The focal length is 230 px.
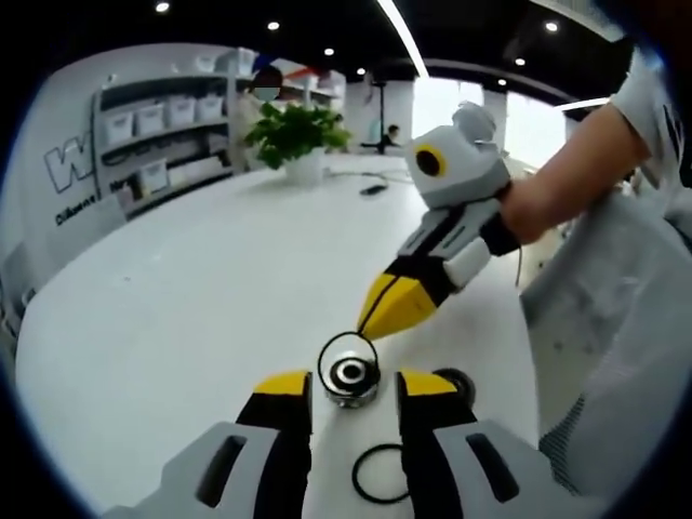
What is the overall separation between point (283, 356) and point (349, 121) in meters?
5.148

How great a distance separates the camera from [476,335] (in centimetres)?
19.8

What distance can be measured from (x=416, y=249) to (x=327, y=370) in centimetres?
11.5

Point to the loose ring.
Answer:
(355, 473)

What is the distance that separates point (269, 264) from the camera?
311mm

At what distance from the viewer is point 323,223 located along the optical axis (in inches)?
17.29

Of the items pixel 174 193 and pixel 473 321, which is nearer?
pixel 473 321

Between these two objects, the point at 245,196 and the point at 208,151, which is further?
the point at 208,151

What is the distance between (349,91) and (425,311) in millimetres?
5392

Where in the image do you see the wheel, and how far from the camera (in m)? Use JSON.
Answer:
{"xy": [348, 374], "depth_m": 0.151}

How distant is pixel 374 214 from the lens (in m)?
0.479

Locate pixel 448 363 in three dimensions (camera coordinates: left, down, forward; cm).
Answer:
(-8.3, 8.5, 17.4)

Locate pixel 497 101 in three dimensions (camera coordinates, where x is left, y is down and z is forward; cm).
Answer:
(-307.3, -346.8, 315.5)

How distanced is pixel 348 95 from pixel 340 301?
5.283 metres

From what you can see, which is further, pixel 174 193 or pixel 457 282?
pixel 174 193

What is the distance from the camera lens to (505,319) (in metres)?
0.212

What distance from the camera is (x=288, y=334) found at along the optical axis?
0.205 metres

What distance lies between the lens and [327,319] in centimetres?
22.4

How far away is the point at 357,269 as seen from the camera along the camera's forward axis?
300 mm
